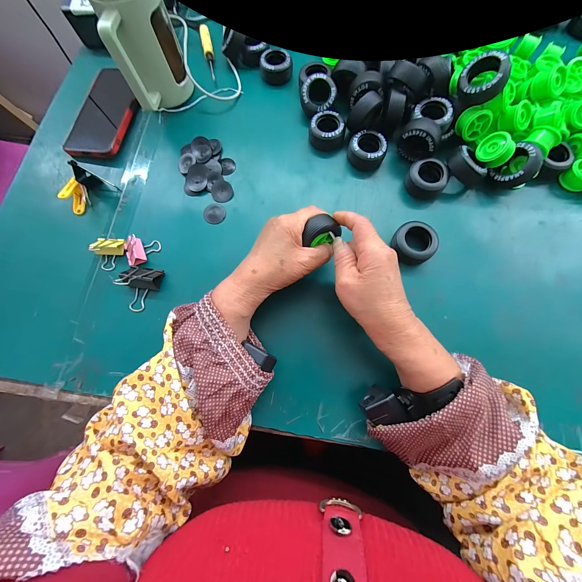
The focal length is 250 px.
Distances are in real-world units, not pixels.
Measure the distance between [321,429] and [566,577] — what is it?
0.17 m

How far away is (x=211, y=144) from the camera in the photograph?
0.35 m

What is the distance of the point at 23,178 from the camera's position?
0.33m

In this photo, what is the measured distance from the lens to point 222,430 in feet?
0.69

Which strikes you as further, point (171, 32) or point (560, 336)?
point (171, 32)

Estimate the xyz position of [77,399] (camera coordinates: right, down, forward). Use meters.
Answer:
(-0.231, 0.118, 0.275)

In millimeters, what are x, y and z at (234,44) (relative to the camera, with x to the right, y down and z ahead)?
(-85, -374, 385)

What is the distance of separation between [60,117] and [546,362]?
713mm

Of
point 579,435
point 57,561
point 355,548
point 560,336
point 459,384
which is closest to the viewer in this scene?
point 57,561

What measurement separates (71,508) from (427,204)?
1.440 ft

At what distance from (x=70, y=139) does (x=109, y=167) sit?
0.215 feet

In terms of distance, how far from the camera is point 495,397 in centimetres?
20.4

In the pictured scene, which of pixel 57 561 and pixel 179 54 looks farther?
pixel 179 54

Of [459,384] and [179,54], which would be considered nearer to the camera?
[459,384]

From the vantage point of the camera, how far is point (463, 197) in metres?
0.34

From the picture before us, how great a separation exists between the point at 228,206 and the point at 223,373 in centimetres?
22.0

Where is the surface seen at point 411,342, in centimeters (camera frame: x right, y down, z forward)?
(10.0, 4.3, 21.1)

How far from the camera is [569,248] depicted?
303mm

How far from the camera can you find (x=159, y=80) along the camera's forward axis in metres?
0.34

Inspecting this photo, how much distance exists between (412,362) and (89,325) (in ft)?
1.12

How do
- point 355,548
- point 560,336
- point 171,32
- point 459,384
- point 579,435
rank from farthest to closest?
point 171,32
point 560,336
point 579,435
point 459,384
point 355,548

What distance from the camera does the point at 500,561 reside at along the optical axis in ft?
0.54

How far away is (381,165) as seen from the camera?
1.145ft
